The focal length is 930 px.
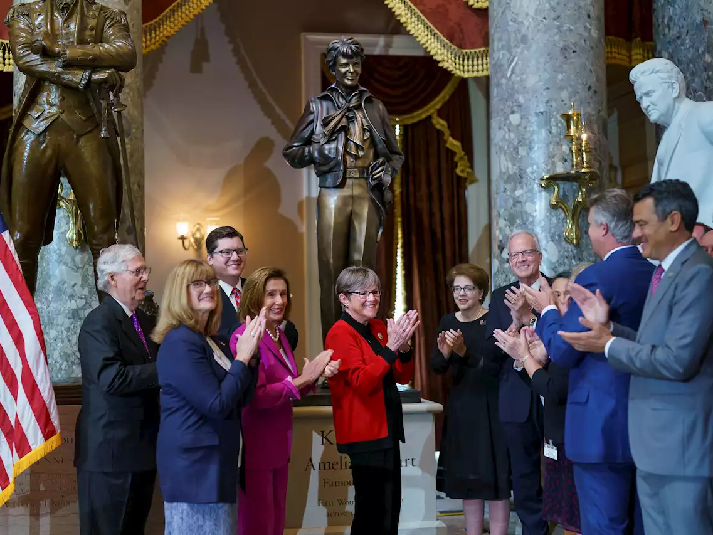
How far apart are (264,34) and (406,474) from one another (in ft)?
18.8

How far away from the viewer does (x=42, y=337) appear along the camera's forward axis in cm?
404

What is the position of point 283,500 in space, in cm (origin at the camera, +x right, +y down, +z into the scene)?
(-32, 102, 407)

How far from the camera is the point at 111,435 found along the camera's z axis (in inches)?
148

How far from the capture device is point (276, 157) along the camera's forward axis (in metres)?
9.49

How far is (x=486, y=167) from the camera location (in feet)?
33.0

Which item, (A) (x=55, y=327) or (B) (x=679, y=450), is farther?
(A) (x=55, y=327)

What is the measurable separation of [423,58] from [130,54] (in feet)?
17.5

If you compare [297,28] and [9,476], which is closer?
[9,476]

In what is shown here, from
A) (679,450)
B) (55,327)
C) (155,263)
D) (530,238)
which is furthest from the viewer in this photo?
(155,263)

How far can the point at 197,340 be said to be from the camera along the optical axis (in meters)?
3.36

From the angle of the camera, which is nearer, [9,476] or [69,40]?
[9,476]

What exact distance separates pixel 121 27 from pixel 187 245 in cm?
436

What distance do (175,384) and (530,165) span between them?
3.42 m

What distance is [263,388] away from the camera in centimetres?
384

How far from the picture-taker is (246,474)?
3926mm

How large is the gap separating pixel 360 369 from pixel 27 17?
2635mm

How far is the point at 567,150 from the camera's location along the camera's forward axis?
19.8ft

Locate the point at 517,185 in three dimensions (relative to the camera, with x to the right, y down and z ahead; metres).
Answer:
(1.05, -0.54, 6.08)

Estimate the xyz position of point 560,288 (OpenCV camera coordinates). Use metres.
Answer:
(0.89, 0.09, 4.05)

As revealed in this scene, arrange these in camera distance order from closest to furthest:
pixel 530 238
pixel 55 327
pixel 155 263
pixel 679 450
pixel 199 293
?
pixel 679 450 → pixel 199 293 → pixel 530 238 → pixel 55 327 → pixel 155 263

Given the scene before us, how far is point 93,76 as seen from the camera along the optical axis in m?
4.85

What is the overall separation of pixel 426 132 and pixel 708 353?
7.30 metres
